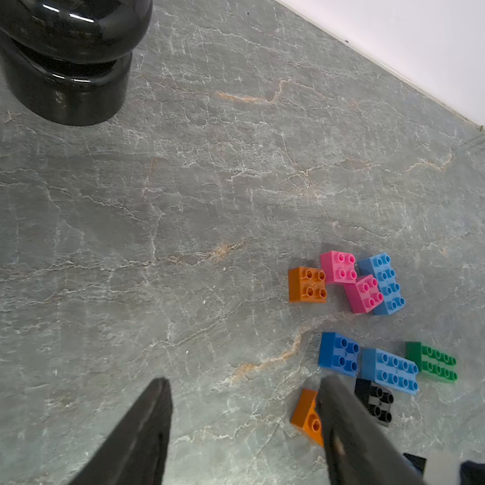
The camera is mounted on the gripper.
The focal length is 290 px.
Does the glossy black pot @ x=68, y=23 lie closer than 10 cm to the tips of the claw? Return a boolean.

False

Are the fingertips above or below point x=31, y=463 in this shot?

Above.

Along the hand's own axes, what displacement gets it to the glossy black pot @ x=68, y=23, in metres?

Left by 0.098 m; up by 0.111 m; forward by 0.136 m.

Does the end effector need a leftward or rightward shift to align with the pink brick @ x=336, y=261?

Right.

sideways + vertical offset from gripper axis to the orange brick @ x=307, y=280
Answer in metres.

Right by 0.067 m; down by 0.085 m.

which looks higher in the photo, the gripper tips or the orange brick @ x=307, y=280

The orange brick @ x=307, y=280.

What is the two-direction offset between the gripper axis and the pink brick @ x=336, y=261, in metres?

Right by 0.104 m; down by 0.085 m.

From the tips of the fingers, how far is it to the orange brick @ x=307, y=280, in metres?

0.205 m.

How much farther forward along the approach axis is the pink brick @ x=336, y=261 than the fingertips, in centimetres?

20.4 cm.

